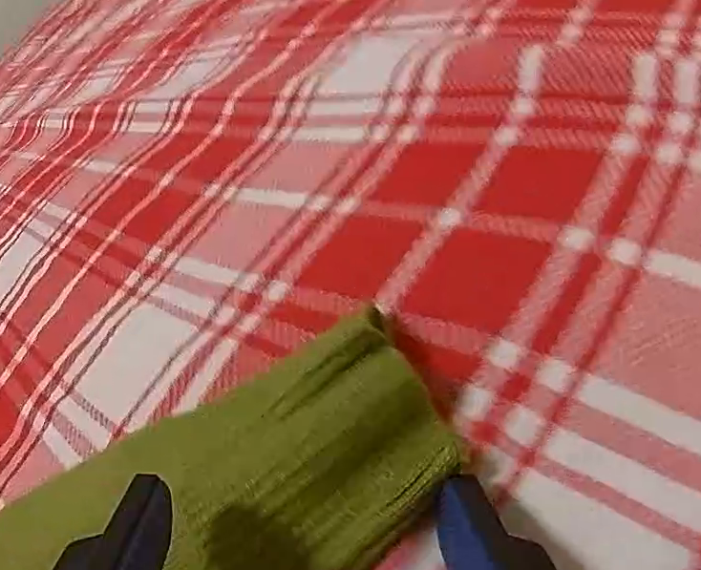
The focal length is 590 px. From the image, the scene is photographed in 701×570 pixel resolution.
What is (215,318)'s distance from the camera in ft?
0.667

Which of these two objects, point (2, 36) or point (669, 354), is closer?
point (669, 354)

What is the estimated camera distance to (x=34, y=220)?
0.341 metres

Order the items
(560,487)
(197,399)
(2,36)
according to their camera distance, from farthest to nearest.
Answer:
(2,36), (197,399), (560,487)

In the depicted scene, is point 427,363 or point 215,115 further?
point 215,115

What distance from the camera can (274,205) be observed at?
0.752ft

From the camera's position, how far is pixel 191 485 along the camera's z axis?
14.5 centimetres

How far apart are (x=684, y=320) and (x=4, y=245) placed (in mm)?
382

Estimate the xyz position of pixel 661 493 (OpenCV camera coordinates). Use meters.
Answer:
(0.068, 0.043, 0.110)

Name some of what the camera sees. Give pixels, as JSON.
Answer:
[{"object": "red plaid bedspread", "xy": [676, 201]}]

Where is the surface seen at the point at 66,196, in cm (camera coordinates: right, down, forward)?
(-17.6, -5.8, 33.8)

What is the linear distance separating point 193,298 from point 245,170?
2.74 inches

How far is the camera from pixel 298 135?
25.3 centimetres

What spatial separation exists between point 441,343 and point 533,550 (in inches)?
2.90

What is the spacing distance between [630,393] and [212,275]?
0.153m

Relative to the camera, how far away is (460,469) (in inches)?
5.28

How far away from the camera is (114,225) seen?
28.2 centimetres

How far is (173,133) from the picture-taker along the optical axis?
1.037 feet
